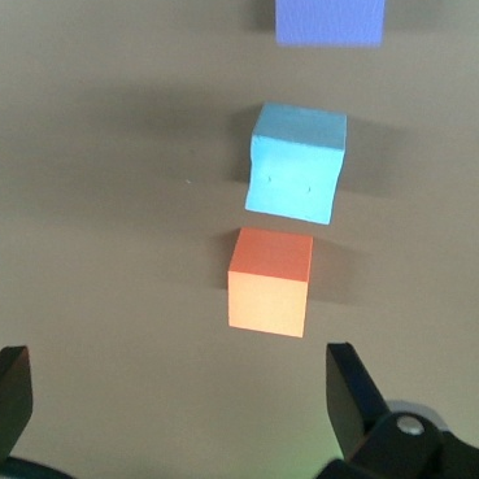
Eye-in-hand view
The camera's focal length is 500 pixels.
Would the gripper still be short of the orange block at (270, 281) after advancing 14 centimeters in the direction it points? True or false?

true

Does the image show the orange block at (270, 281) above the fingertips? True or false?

true

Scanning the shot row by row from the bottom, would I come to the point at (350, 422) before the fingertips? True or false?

true

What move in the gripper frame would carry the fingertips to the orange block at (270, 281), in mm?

right 58 millimeters, down 53 millimeters and forward 221 millimeters

